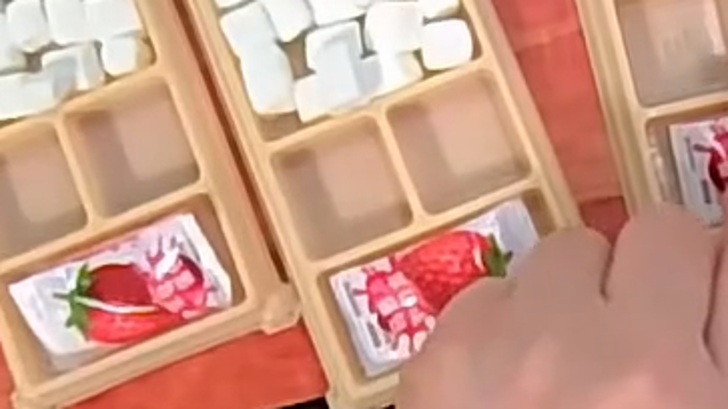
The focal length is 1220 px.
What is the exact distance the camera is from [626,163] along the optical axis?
319 mm

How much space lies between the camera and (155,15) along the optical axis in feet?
1.074

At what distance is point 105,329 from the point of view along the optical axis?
32.9cm

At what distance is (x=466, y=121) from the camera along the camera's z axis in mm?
328

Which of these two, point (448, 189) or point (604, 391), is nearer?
point (604, 391)

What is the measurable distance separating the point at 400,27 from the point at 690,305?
10.9cm

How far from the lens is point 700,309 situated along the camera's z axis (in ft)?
0.843

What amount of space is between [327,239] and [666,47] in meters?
0.104

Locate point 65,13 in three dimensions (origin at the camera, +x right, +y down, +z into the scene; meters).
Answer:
(-0.081, -0.052, 0.331)

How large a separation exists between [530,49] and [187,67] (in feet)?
0.304

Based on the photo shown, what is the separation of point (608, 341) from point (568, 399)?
0.047ft

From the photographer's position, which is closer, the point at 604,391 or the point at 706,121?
the point at 604,391

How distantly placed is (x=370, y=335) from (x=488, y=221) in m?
0.043

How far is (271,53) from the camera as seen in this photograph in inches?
12.79

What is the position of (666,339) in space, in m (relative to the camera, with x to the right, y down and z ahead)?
(0.061, 0.027, 0.249)

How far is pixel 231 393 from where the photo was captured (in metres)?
0.333

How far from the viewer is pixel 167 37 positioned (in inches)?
12.90

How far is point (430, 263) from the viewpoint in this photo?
31.8cm

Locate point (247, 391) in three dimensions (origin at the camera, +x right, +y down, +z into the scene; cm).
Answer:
(-3.1, 5.0, 33.4)

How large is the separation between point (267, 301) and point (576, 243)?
88mm

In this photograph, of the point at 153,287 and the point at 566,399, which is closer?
the point at 566,399
